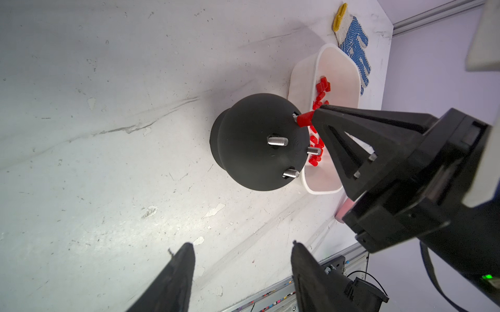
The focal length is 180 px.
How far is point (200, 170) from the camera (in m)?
0.253
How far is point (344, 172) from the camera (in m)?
0.154
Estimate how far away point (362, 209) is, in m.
0.131
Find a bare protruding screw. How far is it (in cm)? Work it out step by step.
Location: (278, 141)
Endpoints: (267, 140), (288, 141)
Apparent span = √((288 − 267)² + (141 − 140)²) = 21 px
True span ≈ 2.0 cm
Depth = focal length × true span / apparent span = 180 × 2.0 / 21 = 17.1 cm
